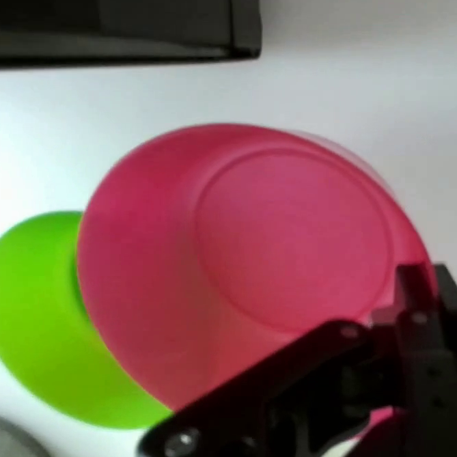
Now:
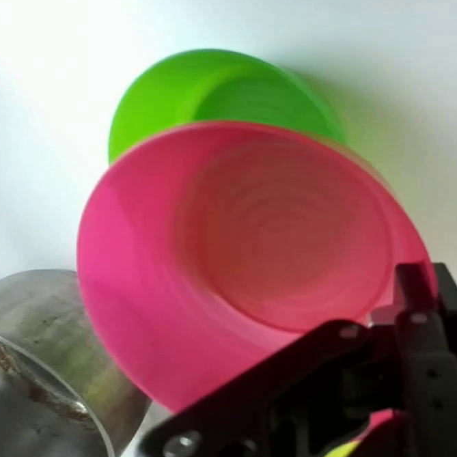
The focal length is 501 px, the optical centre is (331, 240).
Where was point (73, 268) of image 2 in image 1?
out of view
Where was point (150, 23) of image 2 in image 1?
[27, 173]
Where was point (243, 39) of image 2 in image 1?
hidden
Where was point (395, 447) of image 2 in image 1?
on the gripper
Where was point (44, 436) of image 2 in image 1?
out of view
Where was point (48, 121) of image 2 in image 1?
out of view
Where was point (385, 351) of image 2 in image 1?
on the gripper
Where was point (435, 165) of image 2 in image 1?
hidden
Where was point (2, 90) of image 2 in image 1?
out of view
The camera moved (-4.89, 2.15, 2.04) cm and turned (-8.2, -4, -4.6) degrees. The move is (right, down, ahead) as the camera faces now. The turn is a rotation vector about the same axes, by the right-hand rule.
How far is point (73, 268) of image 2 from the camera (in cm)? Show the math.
Match in image 1: out of view, so can't triangulate
Depth by eye ~ 33.3 cm
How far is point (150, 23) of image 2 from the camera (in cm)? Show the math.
Match in image 1: (27, 173)
Lens distortion: small
Without the rotation = (27, 173) rotated by (8.2, 4, 4.6) degrees = (73, 79)
Shift in x = 73 - 150 = -77 px
Pixels from centre = 73 - 331 = -258 px
Depth = (focal length * move right - pixels from centre * move ahead) / shift = (501 * (-4.89) - (-258) * 2.04) / (-77) = (-2449.89 - (-526.32)) / (-77) = -1923.57 / (-77) = 25.0 cm
